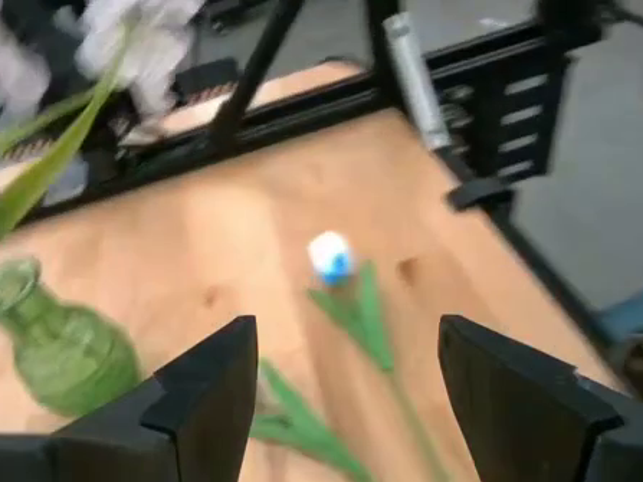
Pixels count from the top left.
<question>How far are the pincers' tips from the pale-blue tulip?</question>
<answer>10.9in</answer>
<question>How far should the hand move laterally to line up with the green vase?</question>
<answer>7.2in to the left</answer>
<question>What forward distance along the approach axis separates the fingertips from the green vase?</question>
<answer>7.0in</answer>
